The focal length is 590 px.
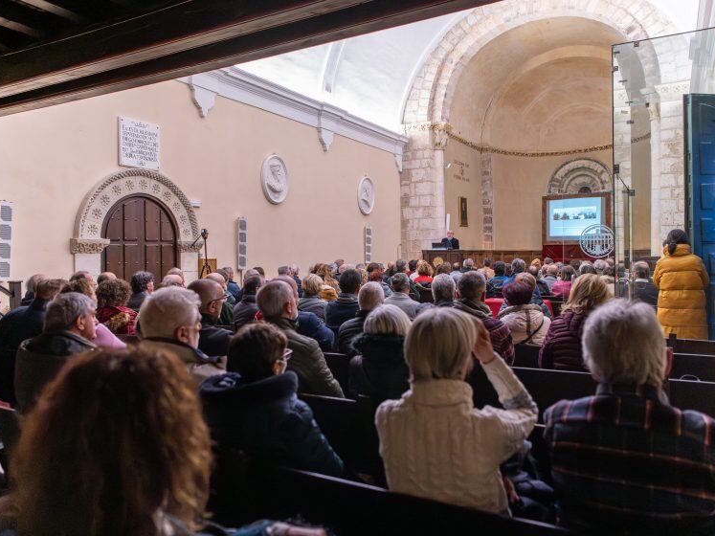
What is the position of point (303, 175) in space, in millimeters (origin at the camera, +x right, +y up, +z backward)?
(-1037, 1794, -11573)

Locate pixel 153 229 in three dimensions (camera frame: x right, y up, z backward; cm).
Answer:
(-293, 56, -864)

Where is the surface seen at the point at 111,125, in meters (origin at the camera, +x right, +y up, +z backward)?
(-3.27, 1.89, -7.99)

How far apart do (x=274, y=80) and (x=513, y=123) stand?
10.2 m

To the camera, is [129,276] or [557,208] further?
[557,208]

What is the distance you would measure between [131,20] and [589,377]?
126 inches

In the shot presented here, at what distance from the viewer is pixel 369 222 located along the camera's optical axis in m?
13.8

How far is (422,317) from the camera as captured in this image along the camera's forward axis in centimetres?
187

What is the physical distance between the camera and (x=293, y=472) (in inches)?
72.1

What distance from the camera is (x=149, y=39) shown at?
352 centimetres

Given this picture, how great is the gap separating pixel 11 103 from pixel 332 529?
4.75 m

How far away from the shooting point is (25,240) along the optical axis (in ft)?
23.0

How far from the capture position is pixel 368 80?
13443mm

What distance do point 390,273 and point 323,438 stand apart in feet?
20.3

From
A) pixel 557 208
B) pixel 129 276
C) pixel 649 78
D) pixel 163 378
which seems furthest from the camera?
pixel 557 208

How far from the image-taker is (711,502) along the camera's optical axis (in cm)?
148

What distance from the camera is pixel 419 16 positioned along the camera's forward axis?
314cm

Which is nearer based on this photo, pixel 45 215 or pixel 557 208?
pixel 45 215

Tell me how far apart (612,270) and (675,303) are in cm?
274

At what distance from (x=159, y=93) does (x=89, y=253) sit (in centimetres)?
258

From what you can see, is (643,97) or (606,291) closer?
(606,291)

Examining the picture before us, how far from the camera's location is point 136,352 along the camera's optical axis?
108cm

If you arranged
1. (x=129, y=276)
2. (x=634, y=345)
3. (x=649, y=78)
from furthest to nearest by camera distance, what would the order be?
(x=129, y=276), (x=649, y=78), (x=634, y=345)
